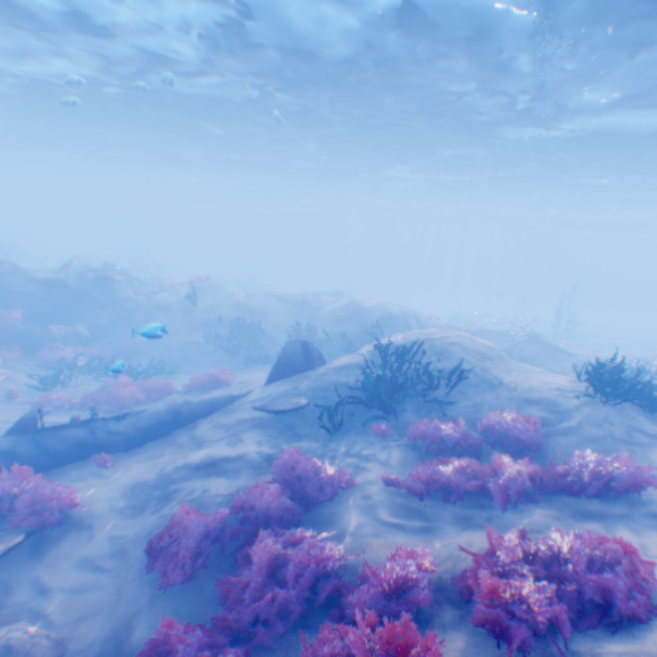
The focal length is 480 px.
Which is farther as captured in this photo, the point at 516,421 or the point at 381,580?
the point at 516,421

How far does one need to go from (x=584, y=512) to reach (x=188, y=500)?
6.88 m

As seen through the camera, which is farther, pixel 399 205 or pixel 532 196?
pixel 399 205

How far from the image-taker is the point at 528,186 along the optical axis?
42036 millimetres

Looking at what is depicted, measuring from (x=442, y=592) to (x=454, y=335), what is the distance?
826 centimetres

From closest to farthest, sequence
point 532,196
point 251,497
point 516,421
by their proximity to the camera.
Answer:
point 251,497
point 516,421
point 532,196

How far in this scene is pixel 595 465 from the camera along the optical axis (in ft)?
24.7

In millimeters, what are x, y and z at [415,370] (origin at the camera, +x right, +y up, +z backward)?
(2181, -1052, -11399)

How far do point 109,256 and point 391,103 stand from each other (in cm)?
3191

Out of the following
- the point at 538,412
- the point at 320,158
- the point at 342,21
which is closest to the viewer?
the point at 538,412

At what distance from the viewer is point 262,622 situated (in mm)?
5995

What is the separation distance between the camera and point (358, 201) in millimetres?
65908

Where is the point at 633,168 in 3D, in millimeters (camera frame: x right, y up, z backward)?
(21377, 11111, -31216)

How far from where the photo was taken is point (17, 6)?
58.9 feet

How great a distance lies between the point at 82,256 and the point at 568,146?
128 ft

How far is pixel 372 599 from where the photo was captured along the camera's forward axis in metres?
5.56

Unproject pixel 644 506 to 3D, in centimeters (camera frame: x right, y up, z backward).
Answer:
(511, -287, -701)

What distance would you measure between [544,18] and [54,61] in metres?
20.7

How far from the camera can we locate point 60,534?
8902 mm

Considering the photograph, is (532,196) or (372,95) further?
(532,196)

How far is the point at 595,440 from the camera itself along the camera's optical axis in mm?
8929

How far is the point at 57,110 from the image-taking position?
105 feet

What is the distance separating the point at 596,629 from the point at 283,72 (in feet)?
72.4
